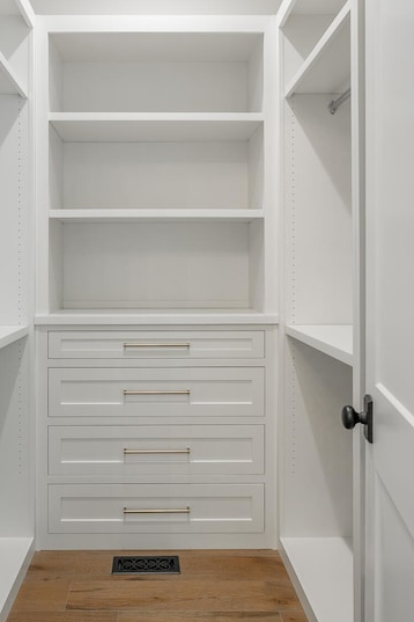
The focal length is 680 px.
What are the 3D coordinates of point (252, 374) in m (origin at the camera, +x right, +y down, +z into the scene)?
(0.18, 0.25, 2.75)

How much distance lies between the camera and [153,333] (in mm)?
2696

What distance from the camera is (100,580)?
249 cm

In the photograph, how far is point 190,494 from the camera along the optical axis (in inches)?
108

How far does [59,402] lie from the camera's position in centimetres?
269

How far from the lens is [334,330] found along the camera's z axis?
8.15ft

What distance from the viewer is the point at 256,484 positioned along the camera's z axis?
2.78 metres

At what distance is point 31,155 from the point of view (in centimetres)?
259

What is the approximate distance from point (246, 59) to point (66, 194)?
3.45 feet

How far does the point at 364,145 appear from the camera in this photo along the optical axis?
148 centimetres

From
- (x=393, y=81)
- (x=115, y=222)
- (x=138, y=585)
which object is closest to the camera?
(x=393, y=81)

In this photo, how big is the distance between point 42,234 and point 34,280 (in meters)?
0.20

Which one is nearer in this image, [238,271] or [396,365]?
[396,365]

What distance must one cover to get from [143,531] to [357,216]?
1.73 m

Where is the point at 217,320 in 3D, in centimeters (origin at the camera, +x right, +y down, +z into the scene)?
(4, 3, 268)

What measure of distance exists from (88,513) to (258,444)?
729mm

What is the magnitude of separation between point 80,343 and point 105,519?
2.31 feet

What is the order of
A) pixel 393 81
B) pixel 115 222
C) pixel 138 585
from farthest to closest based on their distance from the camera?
pixel 115 222
pixel 138 585
pixel 393 81

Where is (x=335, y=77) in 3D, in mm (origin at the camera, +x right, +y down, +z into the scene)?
(466, -849, 2458)

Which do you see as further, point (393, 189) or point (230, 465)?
point (230, 465)

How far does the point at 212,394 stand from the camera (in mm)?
2748

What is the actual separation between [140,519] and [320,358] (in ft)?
3.14
